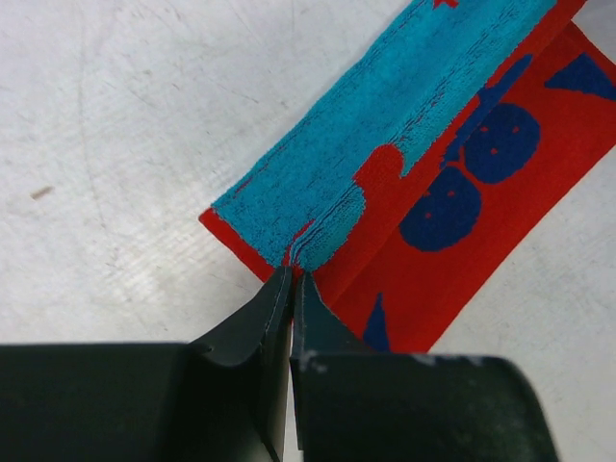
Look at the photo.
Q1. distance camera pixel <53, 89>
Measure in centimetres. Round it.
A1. Pixel <53, 89> sits about 21 cm away.

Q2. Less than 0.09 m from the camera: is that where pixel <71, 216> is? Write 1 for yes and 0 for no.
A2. 0

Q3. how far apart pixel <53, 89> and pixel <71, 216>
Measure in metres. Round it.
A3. About 0.07 m apart.

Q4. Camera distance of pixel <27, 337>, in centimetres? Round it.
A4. Somewhere near 21 cm.

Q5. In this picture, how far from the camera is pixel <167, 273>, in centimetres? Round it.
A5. I'd estimate 22 cm.

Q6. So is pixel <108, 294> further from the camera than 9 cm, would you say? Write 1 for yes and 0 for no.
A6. 1

